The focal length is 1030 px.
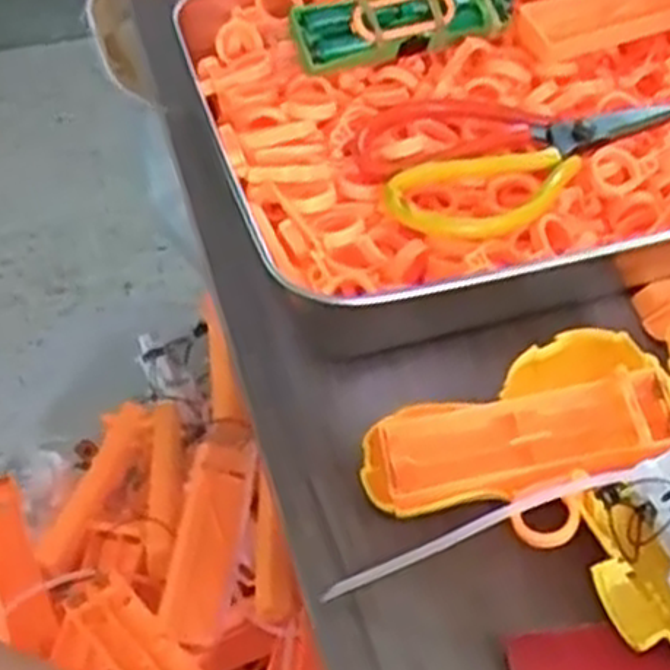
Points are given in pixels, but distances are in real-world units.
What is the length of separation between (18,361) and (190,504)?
0.948m

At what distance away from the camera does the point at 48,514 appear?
63.7cm

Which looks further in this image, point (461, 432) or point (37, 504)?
point (37, 504)

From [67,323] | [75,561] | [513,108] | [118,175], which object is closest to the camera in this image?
[513,108]

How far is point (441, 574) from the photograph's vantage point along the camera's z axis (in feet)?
1.207

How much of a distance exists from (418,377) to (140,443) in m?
0.271

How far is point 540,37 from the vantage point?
20.13 inches

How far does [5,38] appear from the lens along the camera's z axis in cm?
217.2

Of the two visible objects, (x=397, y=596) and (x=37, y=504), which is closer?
(x=397, y=596)

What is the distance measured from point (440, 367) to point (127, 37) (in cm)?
52.0

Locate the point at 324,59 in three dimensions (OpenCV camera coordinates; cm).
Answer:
(-0.5, -13.2, 49.6)

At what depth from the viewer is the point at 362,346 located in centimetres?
43.7

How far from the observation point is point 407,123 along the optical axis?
0.482 meters

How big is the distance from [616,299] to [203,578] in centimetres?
27.6

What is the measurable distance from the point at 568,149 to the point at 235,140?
0.151 m

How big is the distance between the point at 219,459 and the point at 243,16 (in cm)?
24.1

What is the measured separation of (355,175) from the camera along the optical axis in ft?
1.507

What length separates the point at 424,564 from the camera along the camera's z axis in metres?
0.370

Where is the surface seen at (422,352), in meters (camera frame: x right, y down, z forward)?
(0.038, 0.008, 0.444)

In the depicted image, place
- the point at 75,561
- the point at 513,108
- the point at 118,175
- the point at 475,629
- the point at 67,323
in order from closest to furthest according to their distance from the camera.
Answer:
the point at 475,629 < the point at 513,108 < the point at 75,561 < the point at 67,323 < the point at 118,175

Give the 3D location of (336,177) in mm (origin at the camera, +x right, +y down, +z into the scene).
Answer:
(1, -70, 458)

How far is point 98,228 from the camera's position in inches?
64.86
